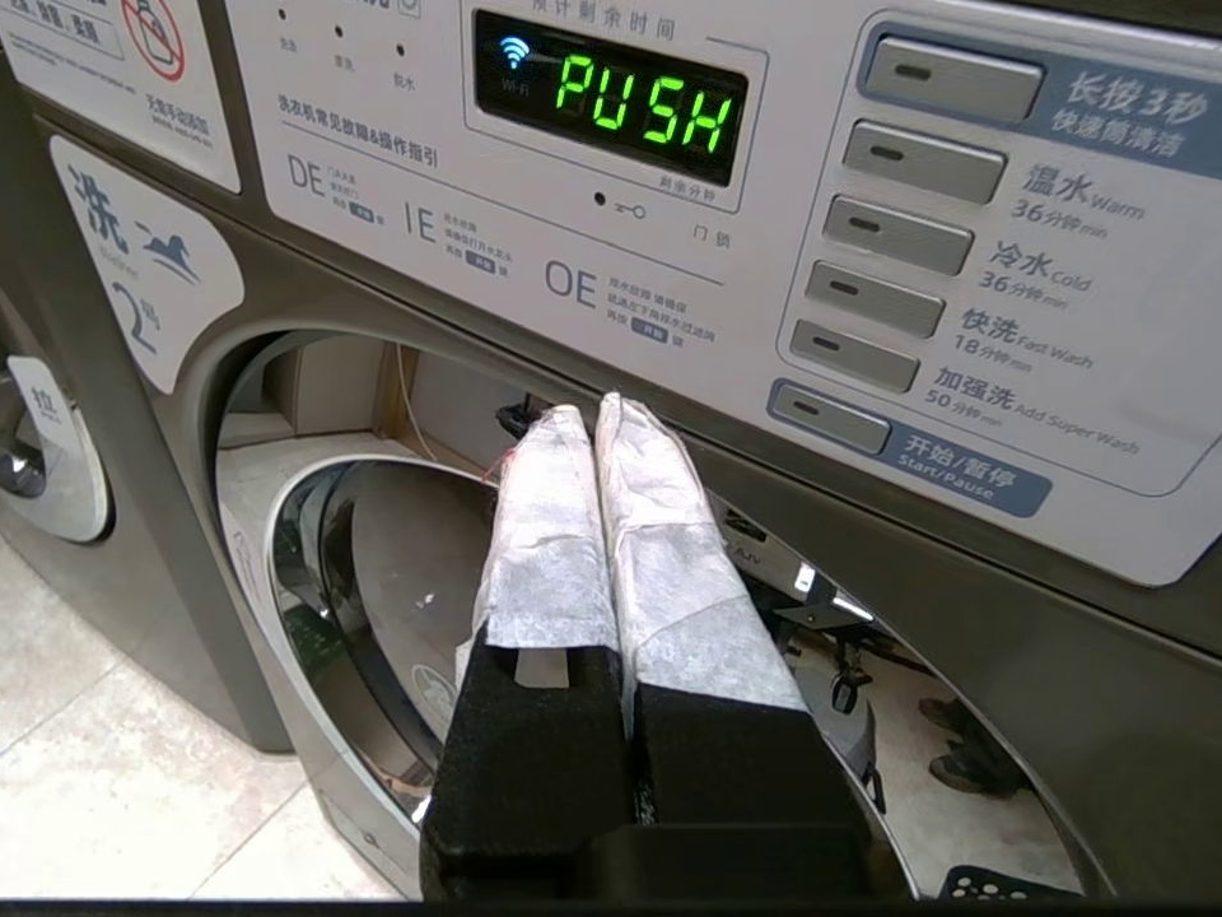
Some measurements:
Prompt: How far is the display near (653, 106) away from the panel button near (931, 74)? Spell it out.
Response: six centimetres

Prompt: Whats the length of the panel button near (931, 74)
Spell it out.
Response: three centimetres

Prompt: the panel button near (931, 74) or the display nearer to camera
Response: the panel button

